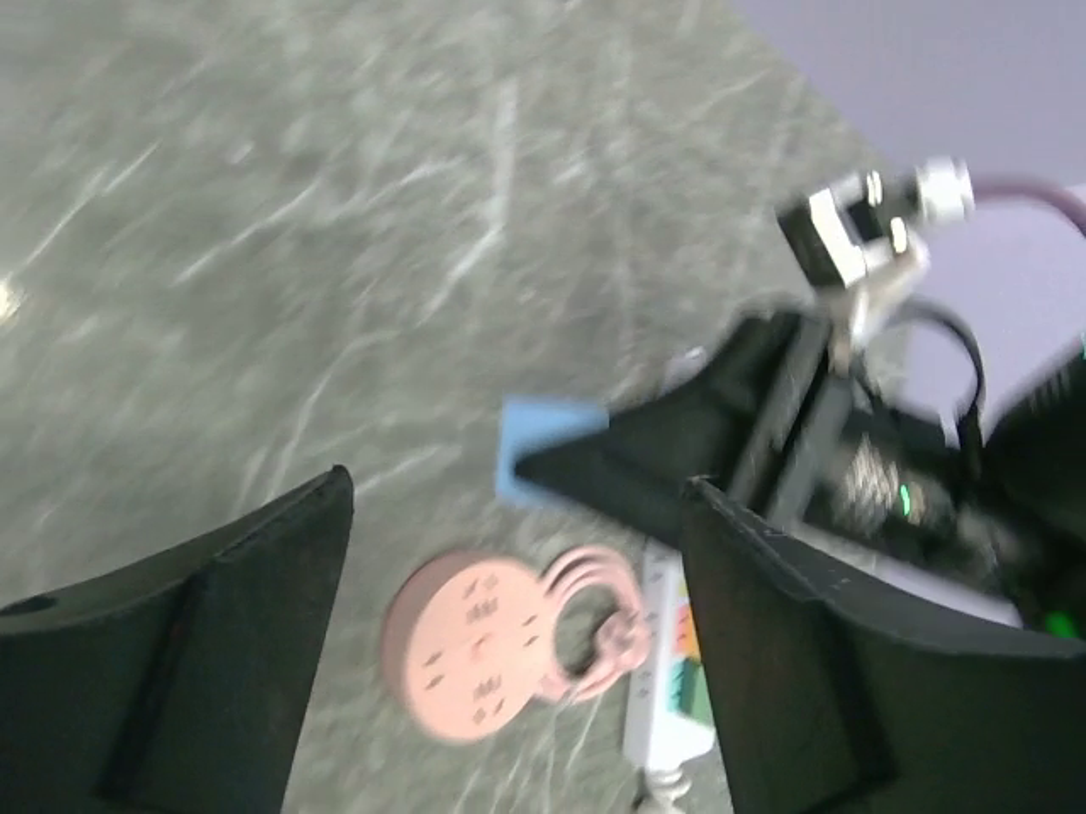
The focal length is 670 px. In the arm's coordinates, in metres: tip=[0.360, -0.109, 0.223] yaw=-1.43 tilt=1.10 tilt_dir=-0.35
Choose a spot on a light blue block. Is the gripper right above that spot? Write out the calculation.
Light blue block: at (533, 423)
Going straight down, the gripper lands at: (226, 453)
Offset right in the image ≈ 0.077 m
Offset up in the image ≈ 0.015 m
Image right, in the arm's axes = (cos(yaw), sin(yaw)) = (cos(-1.43), sin(-1.43)) = (0.140, -0.990)
Image up, in the arm's axes = (-sin(yaw), cos(yaw)) = (0.990, 0.140)
Move = offset right · image right + offset up · image up = 0.077 · (0.140, -0.990) + 0.015 · (0.990, 0.140) = (0.026, -0.074) m
Goal = tip + move = (0.360, -0.109) + (0.026, -0.074) = (0.386, -0.183) m
Length of the move = √(0.026² + (-0.074)²) = 0.078 m
Lined up (within 0.02 m)? 0.078 ≥ 0.02, so no
